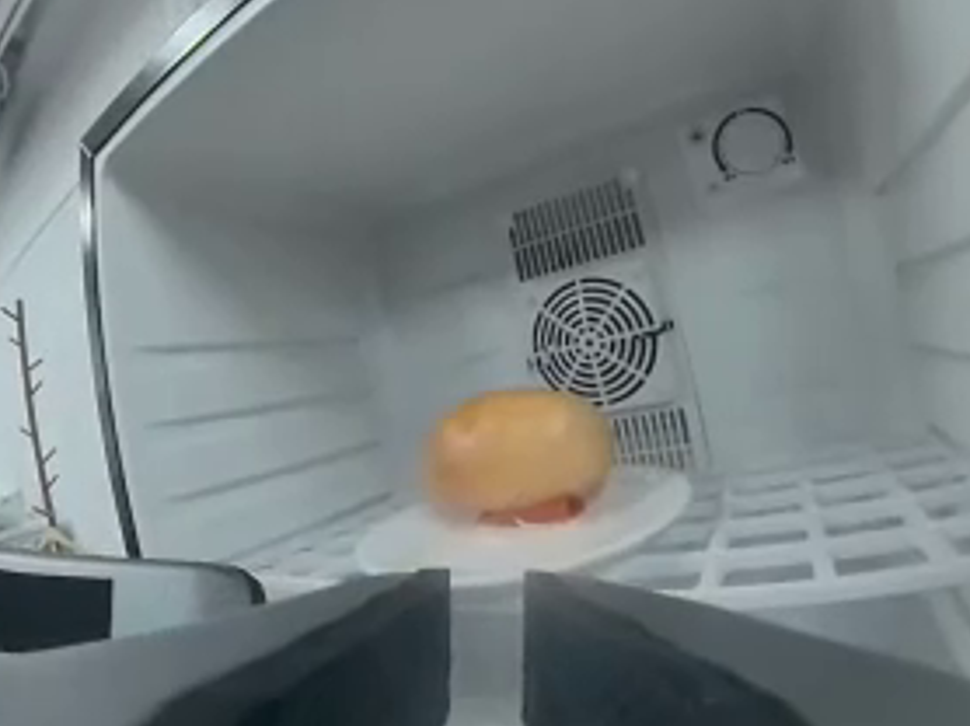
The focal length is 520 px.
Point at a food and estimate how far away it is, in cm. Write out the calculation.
Location: (525, 452)
Opposite edges: (427, 457), (612, 457)
Size in the image = 612 - 427 = 185 px
Physical size ≈ 8.4 cm
Depth = focal length × physical size / size in the image = 520 × 8.4 / 185 = 23.6 cm
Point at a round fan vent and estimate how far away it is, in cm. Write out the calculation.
Location: (594, 340)
Opposite edges: (539, 317), (653, 361)
Size in the image = √((653 - 539)² + (361 - 317)²) = 122 px
Physical size ≈ 7.7 cm
Depth = focal length × physical size / size in the image = 520 × 7.7 / 122 = 32.8 cm
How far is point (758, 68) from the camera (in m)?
0.259
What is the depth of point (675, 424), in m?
0.301
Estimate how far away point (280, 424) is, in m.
0.313
